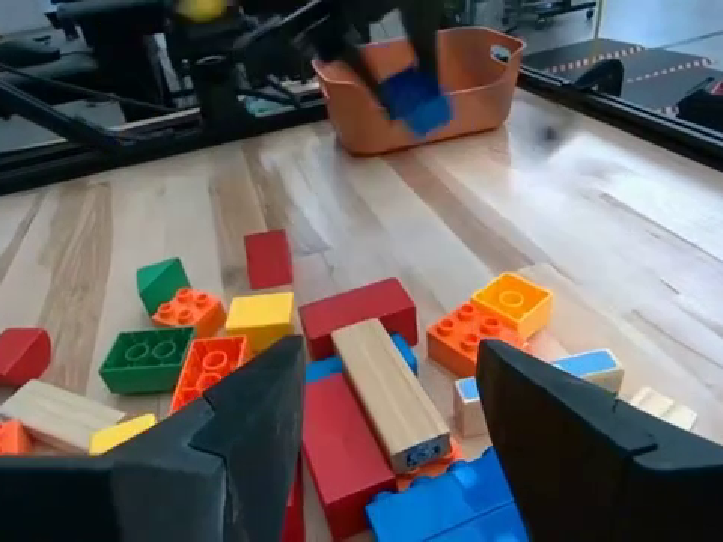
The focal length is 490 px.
[request] To place a cup beside the green block near [142, 363] on the side away from the orange studded block near [470, 324], should it go right or left of the green block near [142, 363] in the image?
[reply] left
[request] Asked to hand over the left-hand one of the two as seen in the picture, which would you give, the green block near [142, 363] or the orange studded block near [470, 324]?
[reply] the green block
